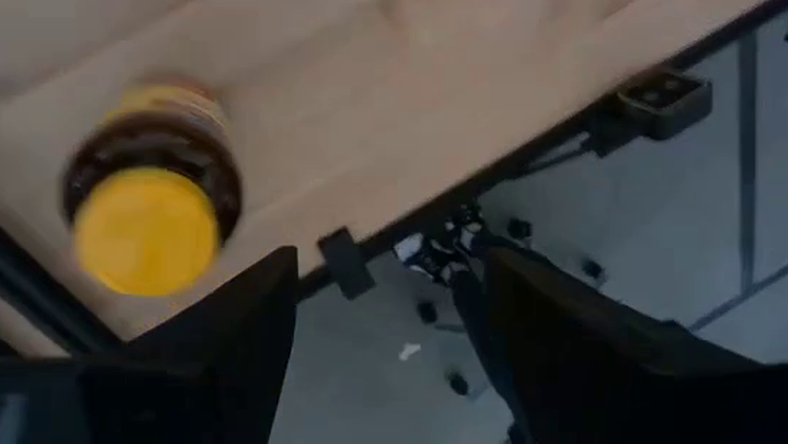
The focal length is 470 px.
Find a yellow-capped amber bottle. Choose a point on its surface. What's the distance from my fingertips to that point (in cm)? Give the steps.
Where the fingertips would meet: pixel (397, 270), depth ≈ 11.0 cm
Yellow-capped amber bottle: pixel (150, 208), depth ≈ 16.1 cm
Ahead = object depth − fingertip depth = 16.1 − 11.0 = 5.1 cm
Right of the fingertips ≈ -8.1 cm
Down from the fingertips ≈ -1.2 cm
Total distance = √(ahead² + right² + down²) = √(5.1² + (-8.1)² + (-1.2)²) = 9.6 cm
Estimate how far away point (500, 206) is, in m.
1.461
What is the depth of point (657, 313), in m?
1.912
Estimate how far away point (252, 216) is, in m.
0.323
